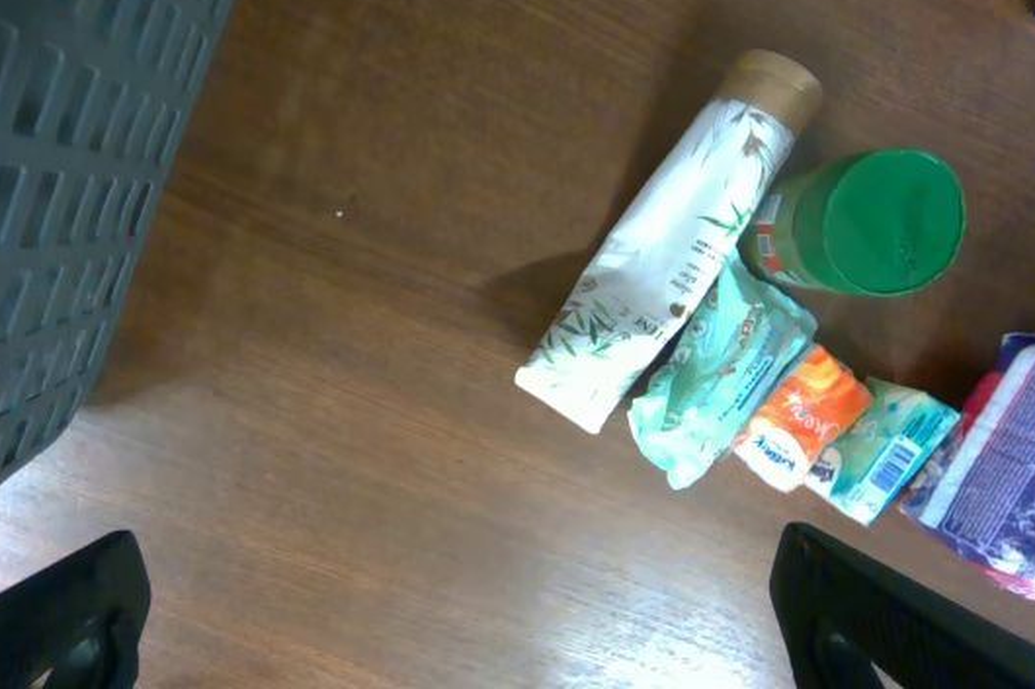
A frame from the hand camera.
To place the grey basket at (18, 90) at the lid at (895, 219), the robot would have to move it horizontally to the right in the image.
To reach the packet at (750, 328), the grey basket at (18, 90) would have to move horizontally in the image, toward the right.
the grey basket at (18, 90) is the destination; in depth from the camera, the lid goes closer
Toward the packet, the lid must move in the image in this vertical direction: down.
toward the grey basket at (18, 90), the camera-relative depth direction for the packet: closer
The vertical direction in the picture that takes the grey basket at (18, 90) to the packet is down.
